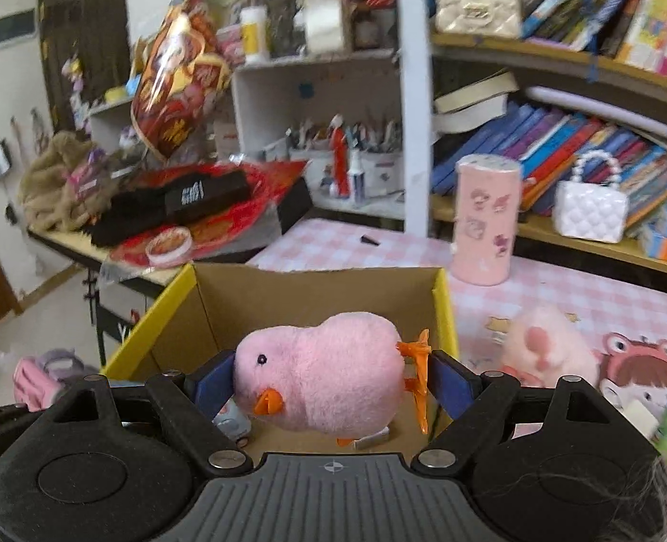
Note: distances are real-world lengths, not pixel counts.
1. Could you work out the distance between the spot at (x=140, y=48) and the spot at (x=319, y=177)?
~947 millimetres
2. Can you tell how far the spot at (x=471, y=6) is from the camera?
~374 millimetres
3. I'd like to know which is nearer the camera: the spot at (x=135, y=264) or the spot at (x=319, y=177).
The spot at (x=135, y=264)
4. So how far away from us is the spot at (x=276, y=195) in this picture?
~630 millimetres
